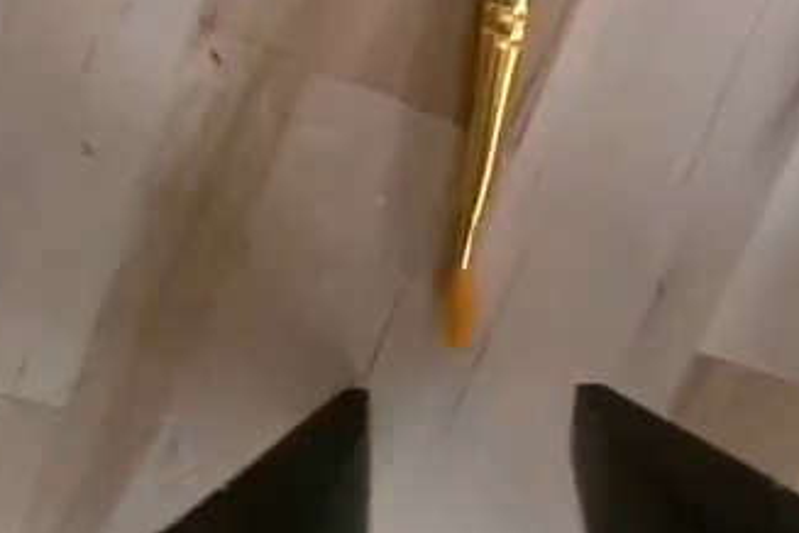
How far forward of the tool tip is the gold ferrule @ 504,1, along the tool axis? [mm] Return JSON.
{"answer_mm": 8}
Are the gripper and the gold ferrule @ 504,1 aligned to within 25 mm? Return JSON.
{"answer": false}
